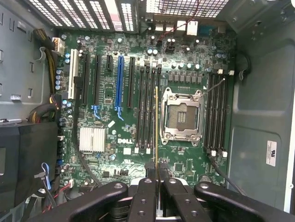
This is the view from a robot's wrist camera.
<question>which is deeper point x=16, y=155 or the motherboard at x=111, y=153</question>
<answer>the motherboard at x=111, y=153</answer>
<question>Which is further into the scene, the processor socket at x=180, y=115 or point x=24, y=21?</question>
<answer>the processor socket at x=180, y=115</answer>
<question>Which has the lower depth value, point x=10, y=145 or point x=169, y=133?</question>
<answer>point x=10, y=145</answer>
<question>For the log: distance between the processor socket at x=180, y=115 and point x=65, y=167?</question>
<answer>approximately 226 mm</answer>
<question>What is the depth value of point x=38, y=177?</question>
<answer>approximately 236 mm</answer>
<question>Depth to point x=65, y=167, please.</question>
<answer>approximately 323 mm</answer>
